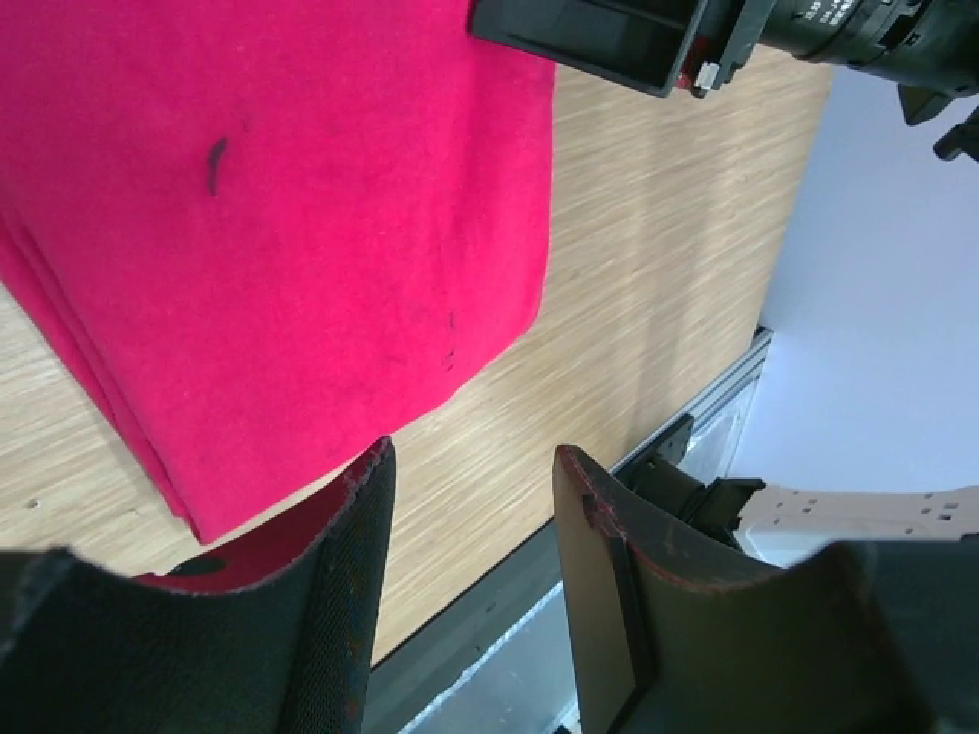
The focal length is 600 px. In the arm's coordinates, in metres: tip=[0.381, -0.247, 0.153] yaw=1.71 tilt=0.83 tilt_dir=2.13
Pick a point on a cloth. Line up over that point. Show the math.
Cloth: pixel (273, 207)
Going straight down, the gripper lands at: (250, 295)
Error right in the picture ~ 0.014 m
Error up in the picture ~ 0.030 m
Picture right, in the arm's axes = (cos(yaw), sin(yaw)) = (cos(1.71), sin(1.71)) = (-0.139, 0.990)
Picture up, in the arm's axes = (-sin(yaw), cos(yaw)) = (-0.990, -0.139)
Move = error right * picture right + error up * picture up = 0.014 * (-0.139, 0.990) + 0.030 * (-0.990, -0.139) = (-0.032, 0.010) m
Goal = tip + move = (0.381, -0.247) + (-0.032, 0.010) = (0.349, -0.237) m
Distance to move = sqrt((-0.032)**2 + 0.010**2) = 0.034 m
Lined up to begin with (within 0.02 m)? 0.034 >= 0.02, so no
